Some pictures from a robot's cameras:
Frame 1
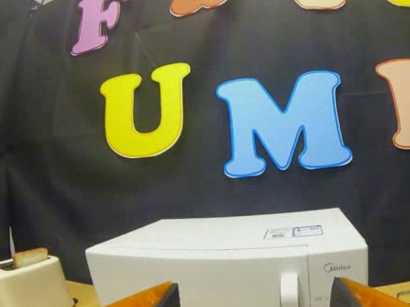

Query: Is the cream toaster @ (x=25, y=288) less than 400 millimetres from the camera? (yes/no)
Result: no
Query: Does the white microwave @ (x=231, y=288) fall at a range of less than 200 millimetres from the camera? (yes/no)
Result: no
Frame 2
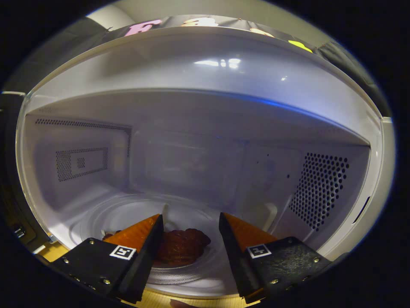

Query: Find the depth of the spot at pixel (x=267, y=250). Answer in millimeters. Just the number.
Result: 57
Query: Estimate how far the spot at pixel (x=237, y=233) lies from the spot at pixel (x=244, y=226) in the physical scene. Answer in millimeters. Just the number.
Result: 12
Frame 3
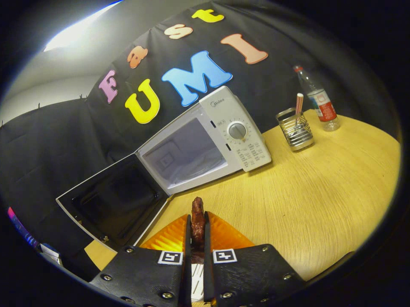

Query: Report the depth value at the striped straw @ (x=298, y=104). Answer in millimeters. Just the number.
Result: 242
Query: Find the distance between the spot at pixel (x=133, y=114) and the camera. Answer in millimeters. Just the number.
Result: 908
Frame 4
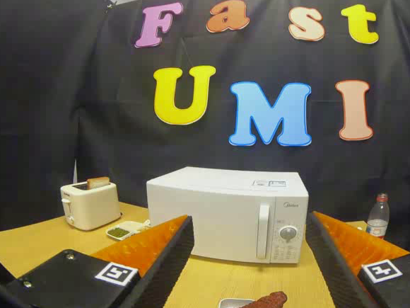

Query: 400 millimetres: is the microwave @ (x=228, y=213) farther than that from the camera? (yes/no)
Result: yes
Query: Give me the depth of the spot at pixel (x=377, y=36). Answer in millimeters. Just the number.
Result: 740
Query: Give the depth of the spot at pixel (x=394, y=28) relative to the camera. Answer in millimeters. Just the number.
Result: 673
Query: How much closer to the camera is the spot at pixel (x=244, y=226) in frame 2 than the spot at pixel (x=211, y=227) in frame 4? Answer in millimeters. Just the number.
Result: 437
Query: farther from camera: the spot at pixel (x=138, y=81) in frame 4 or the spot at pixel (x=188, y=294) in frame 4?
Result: spot at pixel (x=138, y=81) in frame 4
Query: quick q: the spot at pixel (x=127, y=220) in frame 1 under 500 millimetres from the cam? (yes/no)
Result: no
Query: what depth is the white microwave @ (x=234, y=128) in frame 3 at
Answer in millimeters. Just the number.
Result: 306
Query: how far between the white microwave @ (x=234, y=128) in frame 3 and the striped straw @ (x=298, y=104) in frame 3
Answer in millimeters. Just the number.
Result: 170
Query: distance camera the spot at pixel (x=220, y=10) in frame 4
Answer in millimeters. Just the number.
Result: 991
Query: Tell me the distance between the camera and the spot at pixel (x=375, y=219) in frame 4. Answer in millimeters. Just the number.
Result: 453
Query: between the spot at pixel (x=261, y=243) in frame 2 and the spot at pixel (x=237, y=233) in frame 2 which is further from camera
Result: spot at pixel (x=237, y=233) in frame 2
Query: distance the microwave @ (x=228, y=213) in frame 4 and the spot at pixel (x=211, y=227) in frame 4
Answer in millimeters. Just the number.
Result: 67
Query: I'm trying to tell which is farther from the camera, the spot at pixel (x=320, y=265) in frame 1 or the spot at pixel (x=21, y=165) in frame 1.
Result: spot at pixel (x=21, y=165) in frame 1
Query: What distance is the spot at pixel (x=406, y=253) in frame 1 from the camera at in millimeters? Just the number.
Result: 629
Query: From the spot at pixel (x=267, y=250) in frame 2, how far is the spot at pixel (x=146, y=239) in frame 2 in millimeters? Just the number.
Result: 85
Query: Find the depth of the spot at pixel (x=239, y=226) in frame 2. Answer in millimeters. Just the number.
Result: 103
